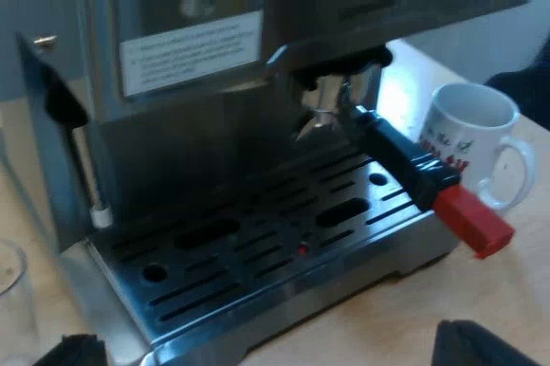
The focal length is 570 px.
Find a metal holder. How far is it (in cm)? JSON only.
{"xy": [327, 100], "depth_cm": 40.0}
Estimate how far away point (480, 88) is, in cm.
58.0
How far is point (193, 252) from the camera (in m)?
0.439
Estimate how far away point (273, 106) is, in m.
0.468
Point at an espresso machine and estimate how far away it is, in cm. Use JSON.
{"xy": [180, 123], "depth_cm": 42.3}
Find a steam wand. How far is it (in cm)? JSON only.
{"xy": [95, 190], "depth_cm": 39.9}
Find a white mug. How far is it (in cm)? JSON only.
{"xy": [469, 137], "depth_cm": 53.1}
